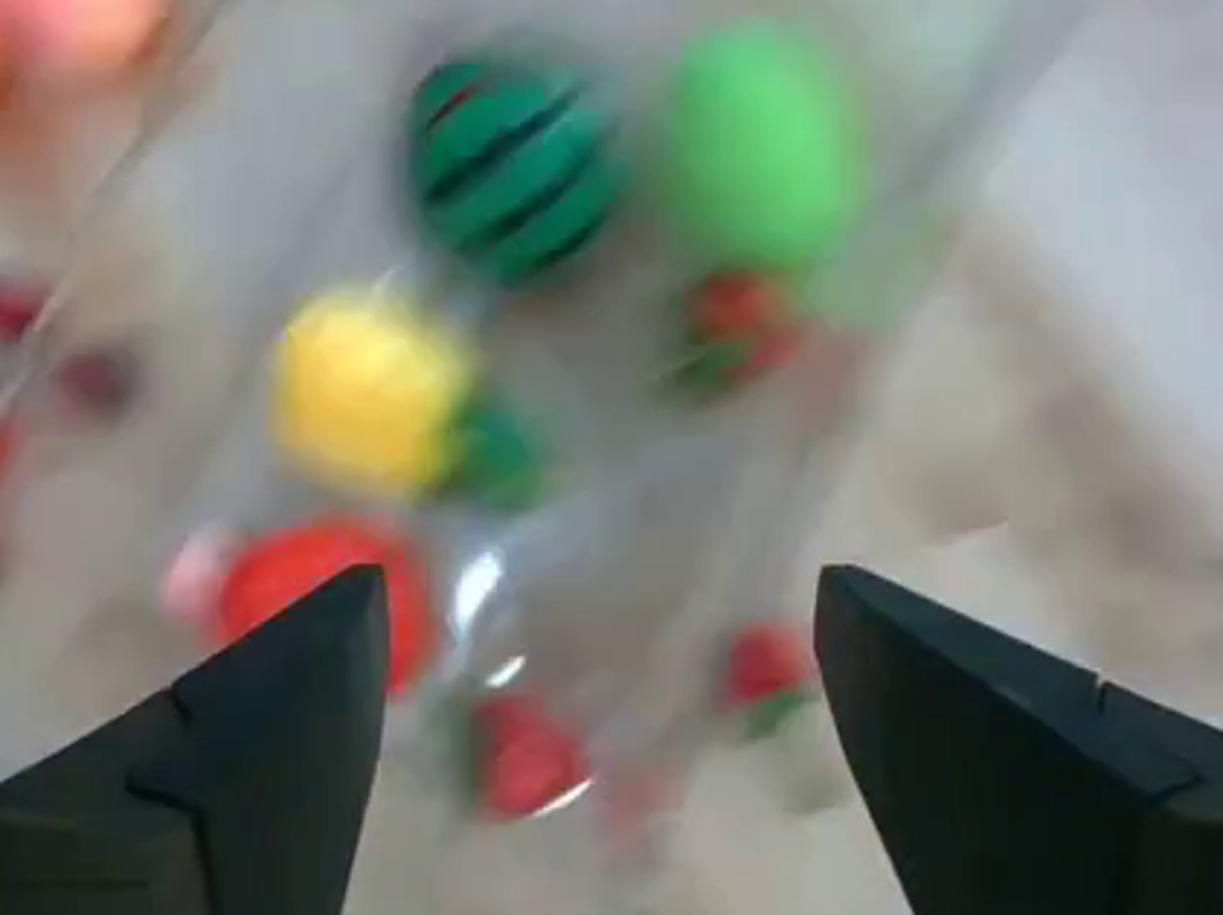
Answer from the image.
From the image, the width of the small red strawberry seen at (527, 756) is estimated at 3.0 cm.
